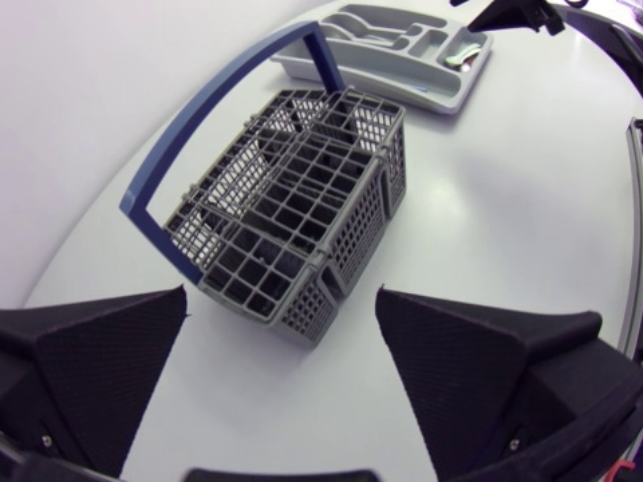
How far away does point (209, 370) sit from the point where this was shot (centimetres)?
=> Around 29.8 cm.
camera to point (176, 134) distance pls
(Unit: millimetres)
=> Around 151 mm.
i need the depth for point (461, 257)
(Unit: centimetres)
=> Around 29.4 cm.
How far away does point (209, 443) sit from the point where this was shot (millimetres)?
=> Around 255 mm.
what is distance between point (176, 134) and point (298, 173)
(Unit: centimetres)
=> Around 11.5 cm.
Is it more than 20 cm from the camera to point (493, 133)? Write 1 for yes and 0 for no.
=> 1
